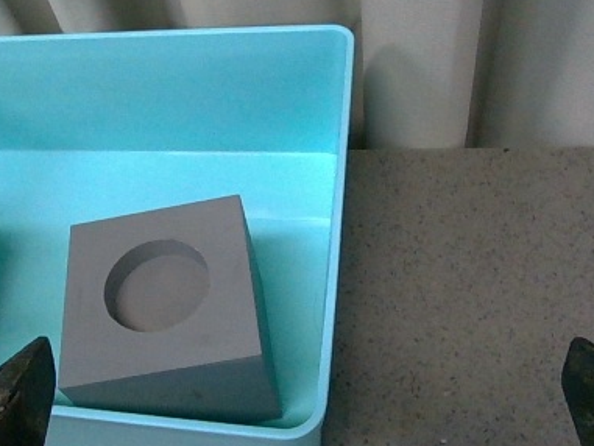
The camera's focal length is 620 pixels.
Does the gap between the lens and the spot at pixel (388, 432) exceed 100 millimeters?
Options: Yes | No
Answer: Yes
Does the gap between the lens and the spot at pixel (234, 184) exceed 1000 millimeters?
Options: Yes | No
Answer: No
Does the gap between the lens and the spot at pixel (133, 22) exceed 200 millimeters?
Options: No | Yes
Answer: Yes
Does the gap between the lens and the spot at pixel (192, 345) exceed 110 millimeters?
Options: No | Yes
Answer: Yes
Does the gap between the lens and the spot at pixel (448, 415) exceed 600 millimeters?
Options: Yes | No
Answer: No
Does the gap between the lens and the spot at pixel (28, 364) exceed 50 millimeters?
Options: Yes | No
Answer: Yes
